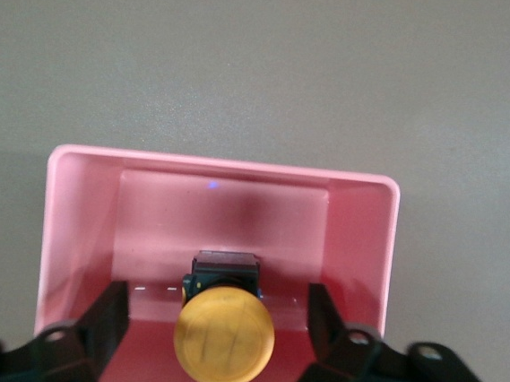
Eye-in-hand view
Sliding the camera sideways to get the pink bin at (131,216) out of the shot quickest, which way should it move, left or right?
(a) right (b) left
a
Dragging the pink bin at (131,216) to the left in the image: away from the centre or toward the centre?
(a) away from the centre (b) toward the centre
a
